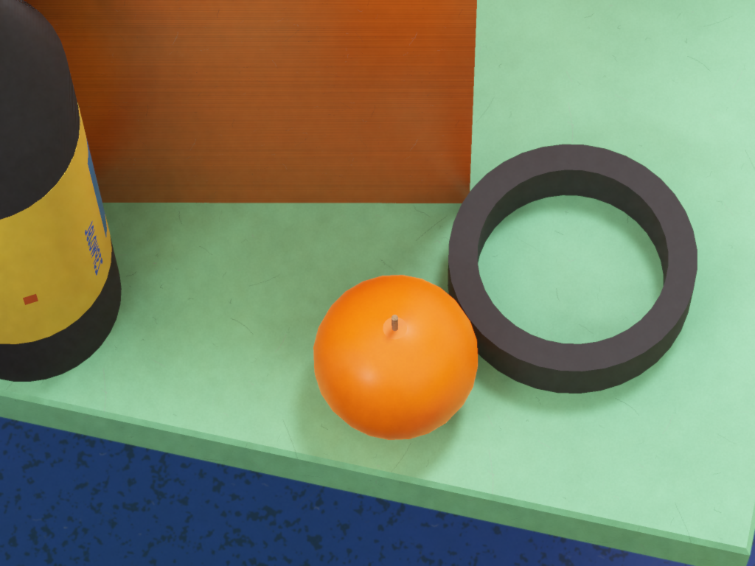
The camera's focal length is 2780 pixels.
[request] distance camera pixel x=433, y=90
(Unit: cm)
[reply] 105.0 cm
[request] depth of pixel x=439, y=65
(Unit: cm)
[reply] 103.2 cm
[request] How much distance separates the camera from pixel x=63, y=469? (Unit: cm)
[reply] 205.8 cm
